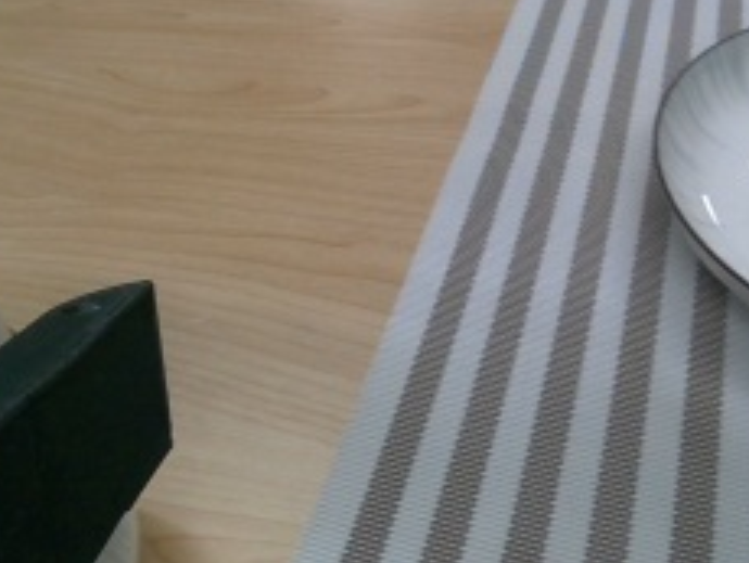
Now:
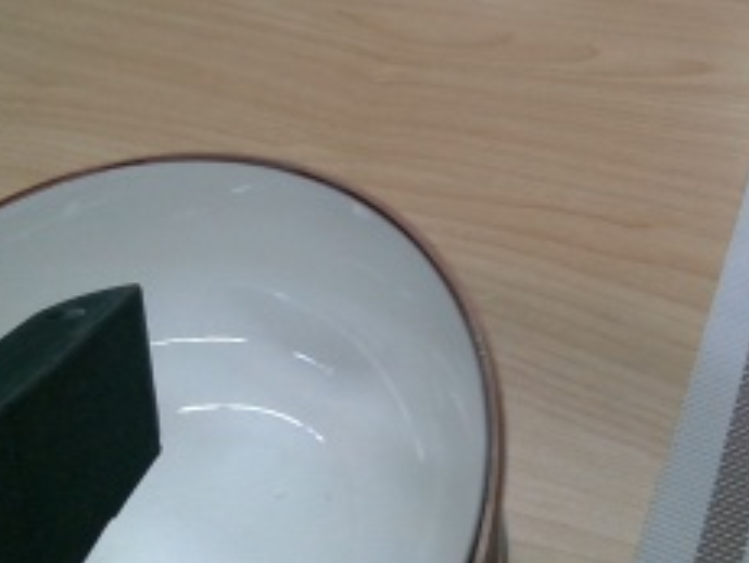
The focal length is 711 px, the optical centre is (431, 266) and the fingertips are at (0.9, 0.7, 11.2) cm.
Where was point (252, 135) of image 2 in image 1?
[3, 189]
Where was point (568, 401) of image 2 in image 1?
[261, 406]
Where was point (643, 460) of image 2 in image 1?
[320, 450]
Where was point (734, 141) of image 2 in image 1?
[432, 164]
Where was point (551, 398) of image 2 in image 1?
[247, 405]
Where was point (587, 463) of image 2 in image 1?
[271, 458]
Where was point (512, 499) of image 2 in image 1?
[199, 498]
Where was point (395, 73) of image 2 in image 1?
[145, 123]
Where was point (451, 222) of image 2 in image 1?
[176, 255]
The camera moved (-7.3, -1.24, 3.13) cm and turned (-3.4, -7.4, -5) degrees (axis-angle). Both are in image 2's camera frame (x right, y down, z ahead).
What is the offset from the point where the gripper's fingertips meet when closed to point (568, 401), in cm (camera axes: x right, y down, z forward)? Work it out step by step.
In image 1: (261, 406)
Lens distortion: small
With the camera's turn undone = (261, 406) rotated by (3.4, 7.4, 5) degrees = (347, 349)
Parallax in x = 347 - 568 = -221 px
Pixels from centre = 347 - 431 = -84 px
Depth = (focal length × move right - pixels from centre × move ahead) / parallax = (711 × (-7.3) - (-84) × 3.13) / (-221) = (-5190.3 - (-262.92)) / (-221) = -4927.38 / (-221) = 22.3 cm
Right of the camera = (x - centre x) × depth / focal length = (568 - 431) × 22.3 / 711 = 4.3 cm
Down from the camera = (y - centre y) × depth / focal length = (401 - 266) × 22.3 / 711 = 4.2 cm
From the fingertips = (right, down, depth) - fingertips = (4.3, 4.2, 22.3) - (0.9, 0.7, 11.2) = (3.4, 3.5, 11.1) cm
If I closed now, would that point be between the fingertips? no
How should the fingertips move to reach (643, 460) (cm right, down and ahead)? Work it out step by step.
In image 1: (320, 450)
Lens distortion: small
With the camera's turn undone = (320, 450) rotated by (3.4, 7.4, 5) degrees = (400, 397)
Parallax in x = 400 - 643 = -243 px
Pixels from centre = 400 - 431 = -31 px
Depth = (focal length × move right - pixels from centre × move ahead) / parallax = (711 × (-7.3) - (-31) × 3.13) / (-243) = (-5190.3 - (-97.03)) / (-243) = -5093.27 / (-243) = 21.0 cm
Right of the camera = (x - centre x) × depth / focal length = (643 - 431) × 21.0 / 711 = 6.3 cm
Down from the camera = (y - centre y) × depth / focal length = (460 - 266) × 21.0 / 711 = 5.7 cm
From the fingertips = (right, down, depth) - fingertips = (6.3, 5.7, 21.0) - (0.9, 0.7, 11.2) = (5.4, 5.0, 9.8) cm
If I closed now, would that point be between the fingertips? no
